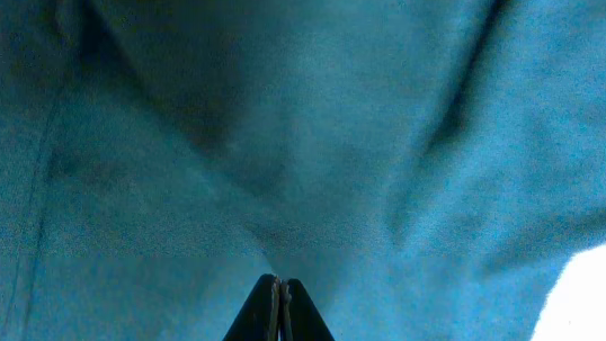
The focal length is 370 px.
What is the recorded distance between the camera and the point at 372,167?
5.66 inches

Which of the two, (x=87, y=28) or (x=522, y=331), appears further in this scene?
(x=522, y=331)

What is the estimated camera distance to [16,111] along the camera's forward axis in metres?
0.108

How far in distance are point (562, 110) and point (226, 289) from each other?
0.155 m

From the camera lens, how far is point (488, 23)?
4.87 inches

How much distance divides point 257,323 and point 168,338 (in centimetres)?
12.6

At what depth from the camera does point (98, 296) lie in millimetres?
149

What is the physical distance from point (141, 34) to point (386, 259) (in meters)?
0.134

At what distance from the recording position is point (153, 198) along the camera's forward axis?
133mm

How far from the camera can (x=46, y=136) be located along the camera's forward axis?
0.114 m

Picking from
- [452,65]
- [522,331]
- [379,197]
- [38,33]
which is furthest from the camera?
[522,331]

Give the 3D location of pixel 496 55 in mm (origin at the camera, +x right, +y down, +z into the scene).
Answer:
(67, -40, 130)

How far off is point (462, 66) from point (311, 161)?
0.063 metres

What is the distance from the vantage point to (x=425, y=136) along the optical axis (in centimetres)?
14.2

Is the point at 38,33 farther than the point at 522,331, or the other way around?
the point at 522,331

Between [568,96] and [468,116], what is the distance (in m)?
0.040

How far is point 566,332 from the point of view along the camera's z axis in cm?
22.7

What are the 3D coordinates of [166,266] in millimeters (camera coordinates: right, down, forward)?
(-56, 39, 148)

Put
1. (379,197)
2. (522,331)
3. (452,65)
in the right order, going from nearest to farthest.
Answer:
1. (452,65)
2. (379,197)
3. (522,331)

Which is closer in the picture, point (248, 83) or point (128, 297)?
point (248, 83)

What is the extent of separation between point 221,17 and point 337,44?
38 mm

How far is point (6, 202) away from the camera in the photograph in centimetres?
12.2

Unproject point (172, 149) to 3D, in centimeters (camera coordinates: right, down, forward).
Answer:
(-4.6, -0.8, 12.6)
